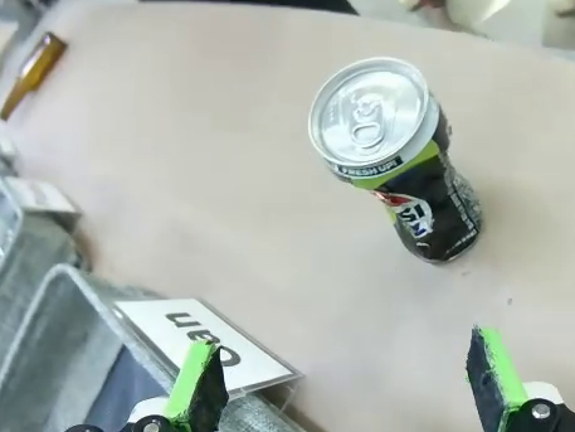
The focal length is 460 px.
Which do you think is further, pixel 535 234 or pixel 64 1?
pixel 64 1

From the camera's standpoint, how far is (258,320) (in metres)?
0.33

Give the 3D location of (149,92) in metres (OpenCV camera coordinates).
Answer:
(-0.171, -0.150, 0.528)

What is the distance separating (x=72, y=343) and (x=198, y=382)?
316mm

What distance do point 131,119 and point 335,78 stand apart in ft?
1.29

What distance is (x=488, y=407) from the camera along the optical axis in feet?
0.37

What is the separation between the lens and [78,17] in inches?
32.56

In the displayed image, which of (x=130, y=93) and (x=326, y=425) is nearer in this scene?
(x=326, y=425)

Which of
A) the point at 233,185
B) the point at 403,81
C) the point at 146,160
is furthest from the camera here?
the point at 146,160

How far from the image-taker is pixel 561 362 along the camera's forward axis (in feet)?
0.70

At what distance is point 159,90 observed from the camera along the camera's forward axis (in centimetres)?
52.0

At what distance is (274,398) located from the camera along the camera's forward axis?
0.29 meters

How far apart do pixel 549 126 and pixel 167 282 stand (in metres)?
0.33

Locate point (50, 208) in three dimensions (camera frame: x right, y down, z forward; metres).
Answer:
(-0.269, -0.009, 0.471)

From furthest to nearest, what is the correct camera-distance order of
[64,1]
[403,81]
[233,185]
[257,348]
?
[64,1], [233,185], [257,348], [403,81]

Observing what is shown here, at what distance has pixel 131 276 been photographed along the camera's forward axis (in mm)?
417

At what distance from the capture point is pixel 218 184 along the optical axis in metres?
0.40

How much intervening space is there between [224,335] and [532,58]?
0.30 metres

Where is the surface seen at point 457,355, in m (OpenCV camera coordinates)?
(0.099, 0.083, 0.246)

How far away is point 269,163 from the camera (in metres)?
0.38

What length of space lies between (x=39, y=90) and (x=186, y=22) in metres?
0.40

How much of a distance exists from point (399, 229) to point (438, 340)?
7.2 cm

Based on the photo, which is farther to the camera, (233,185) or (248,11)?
(248,11)
